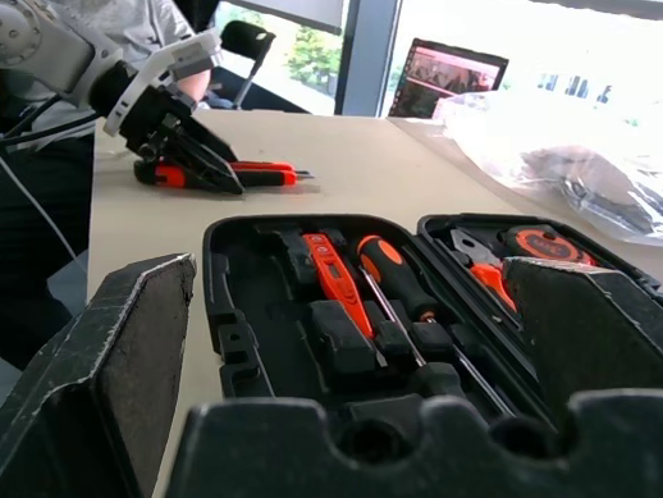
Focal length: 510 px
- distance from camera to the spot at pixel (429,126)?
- Around 27.9 inches
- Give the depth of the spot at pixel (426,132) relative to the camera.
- Around 27.0 inches
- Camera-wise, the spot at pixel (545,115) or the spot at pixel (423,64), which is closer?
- The spot at pixel (545,115)
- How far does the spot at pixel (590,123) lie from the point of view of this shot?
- Around 25.7 inches
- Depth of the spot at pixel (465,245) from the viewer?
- Around 14.5 inches
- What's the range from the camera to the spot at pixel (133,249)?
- Around 12.8 inches
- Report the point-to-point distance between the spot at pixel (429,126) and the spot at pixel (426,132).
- Around 1.2 inches
